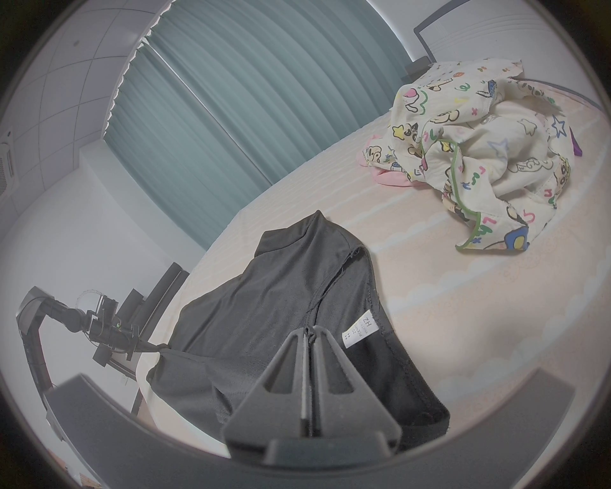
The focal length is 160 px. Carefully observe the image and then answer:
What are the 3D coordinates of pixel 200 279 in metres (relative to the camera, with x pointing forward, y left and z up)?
(0.667, 0.478, -0.155)

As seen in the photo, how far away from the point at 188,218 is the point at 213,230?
0.421 meters

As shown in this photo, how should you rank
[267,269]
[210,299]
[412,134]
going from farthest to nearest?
[210,299], [267,269], [412,134]

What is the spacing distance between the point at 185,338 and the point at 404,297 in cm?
44.2

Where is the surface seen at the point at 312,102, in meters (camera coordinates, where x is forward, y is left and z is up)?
(1.131, -0.066, 1.195)

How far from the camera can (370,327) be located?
124mm

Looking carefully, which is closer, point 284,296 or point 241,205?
point 284,296

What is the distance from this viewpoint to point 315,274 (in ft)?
0.693

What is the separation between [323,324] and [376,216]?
16.4 cm

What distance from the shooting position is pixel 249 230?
64.7cm

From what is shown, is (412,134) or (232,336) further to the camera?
(232,336)

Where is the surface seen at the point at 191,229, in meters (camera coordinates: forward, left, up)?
(2.233, 1.755, 0.231)

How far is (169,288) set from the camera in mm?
1736

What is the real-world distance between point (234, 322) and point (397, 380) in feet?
0.793

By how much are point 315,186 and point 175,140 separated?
6.437 ft

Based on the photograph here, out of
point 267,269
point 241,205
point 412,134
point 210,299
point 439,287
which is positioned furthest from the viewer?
point 241,205

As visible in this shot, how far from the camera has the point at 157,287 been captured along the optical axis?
5.401ft

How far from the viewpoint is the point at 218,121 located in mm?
1261

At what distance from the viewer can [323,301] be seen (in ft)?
0.579

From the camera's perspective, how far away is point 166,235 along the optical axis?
1.969 meters

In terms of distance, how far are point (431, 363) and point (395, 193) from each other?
23.4 cm

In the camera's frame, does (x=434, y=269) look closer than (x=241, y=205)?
Yes

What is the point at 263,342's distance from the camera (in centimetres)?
18.1
